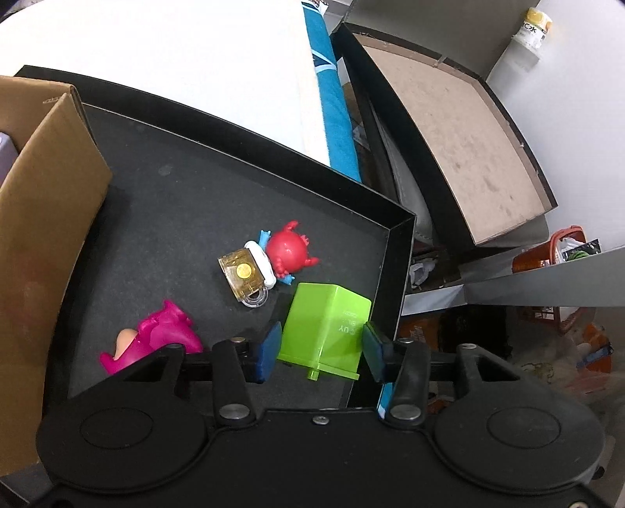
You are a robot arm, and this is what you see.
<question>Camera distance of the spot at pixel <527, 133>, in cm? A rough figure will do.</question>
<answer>49 cm.</answer>
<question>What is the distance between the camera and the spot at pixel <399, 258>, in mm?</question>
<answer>220 mm.</answer>
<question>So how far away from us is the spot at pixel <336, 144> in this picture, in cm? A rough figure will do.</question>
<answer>25 cm.</answer>
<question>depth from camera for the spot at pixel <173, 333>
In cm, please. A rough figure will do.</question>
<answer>14 cm.</answer>
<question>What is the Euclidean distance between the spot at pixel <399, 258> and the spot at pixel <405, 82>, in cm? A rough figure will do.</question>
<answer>31 cm.</answer>
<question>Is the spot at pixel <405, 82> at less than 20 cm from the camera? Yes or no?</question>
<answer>No.</answer>
